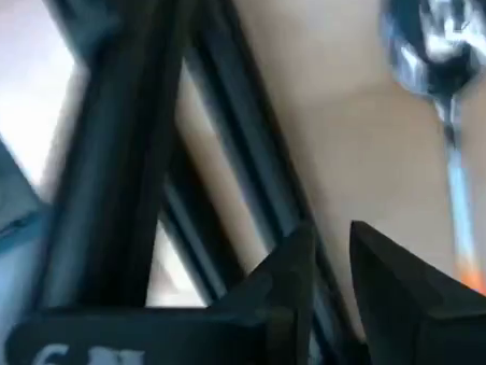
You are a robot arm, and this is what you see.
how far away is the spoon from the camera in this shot ~4.8 inches
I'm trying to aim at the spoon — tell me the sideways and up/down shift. right 1.6 inches, then up 2.6 inches
